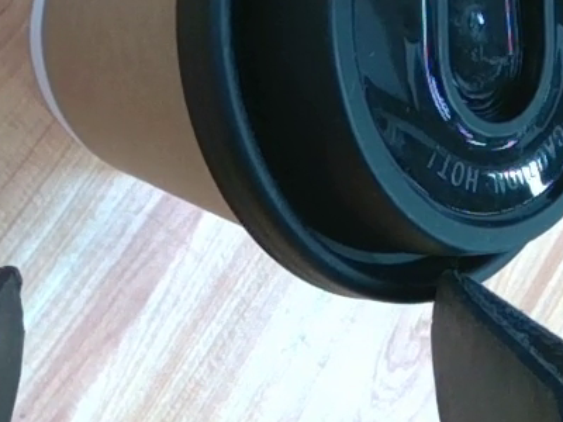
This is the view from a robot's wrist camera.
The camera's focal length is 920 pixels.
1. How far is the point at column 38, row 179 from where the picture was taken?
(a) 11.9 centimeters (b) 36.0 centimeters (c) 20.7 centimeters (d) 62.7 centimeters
(c)
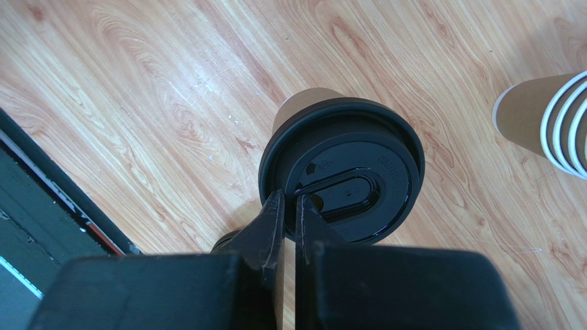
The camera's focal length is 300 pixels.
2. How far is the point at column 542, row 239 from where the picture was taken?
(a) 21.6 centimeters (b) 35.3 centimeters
(b)
